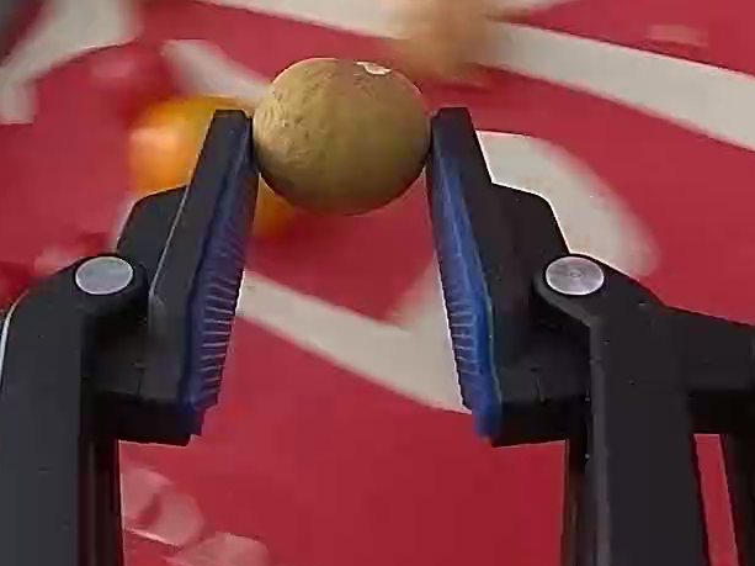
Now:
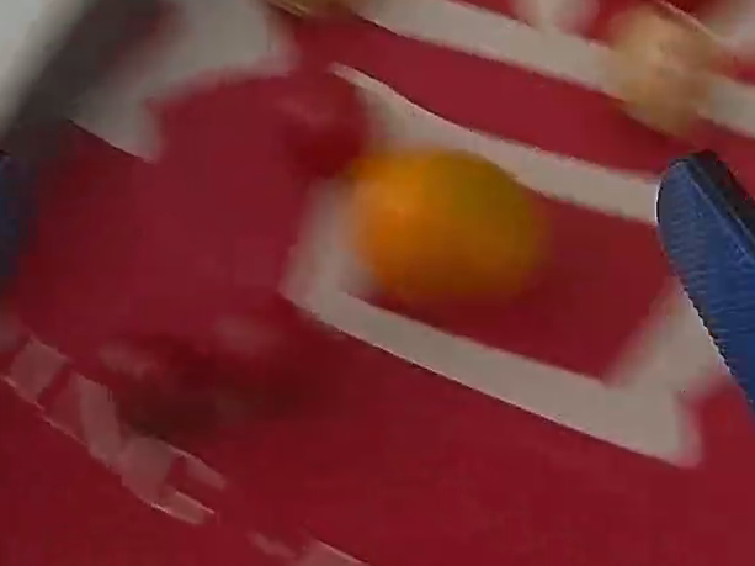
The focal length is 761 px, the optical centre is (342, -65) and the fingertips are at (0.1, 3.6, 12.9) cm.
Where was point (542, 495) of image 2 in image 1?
[321, 429]
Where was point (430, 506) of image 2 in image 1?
[221, 431]
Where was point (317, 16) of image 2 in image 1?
out of view
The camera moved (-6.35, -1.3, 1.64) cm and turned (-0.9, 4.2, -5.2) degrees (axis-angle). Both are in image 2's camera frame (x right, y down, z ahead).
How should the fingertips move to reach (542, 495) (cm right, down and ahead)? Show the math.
In image 1: (321, 429)
Lens distortion: too large to triangulate
Depth by eye ≈ 11.8 cm
Right of the camera ≈ 4.0 cm
Down from the camera ≈ 11.2 cm
From the fingertips = (right, down, depth) - fingertips = (4.0, 11.2, 11.8) - (0.1, 3.6, 12.9) = (3.9, 7.6, -1.1) cm
Would the fingertips close on that exact spot? no
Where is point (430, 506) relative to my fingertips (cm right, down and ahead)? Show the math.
In image 1: (221, 431)
Lens distortion: too large to triangulate
Depth by eye ≈ 12.0 cm
Right of the camera ≈ 1.8 cm
Down from the camera ≈ 11.4 cm
From the fingertips = (right, down, depth) - fingertips = (1.8, 11.4, 12.0) - (0.1, 3.6, 12.9) = (1.7, 7.8, -0.9) cm
Would the fingertips close on that exact spot? no
